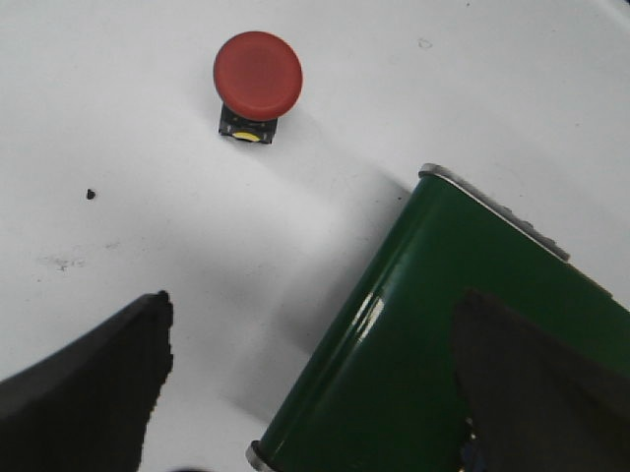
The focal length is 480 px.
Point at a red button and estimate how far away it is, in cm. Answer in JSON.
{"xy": [257, 66], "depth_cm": 20.9}
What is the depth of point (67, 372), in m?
0.076
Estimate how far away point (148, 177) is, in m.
0.270
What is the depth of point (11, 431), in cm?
6.1
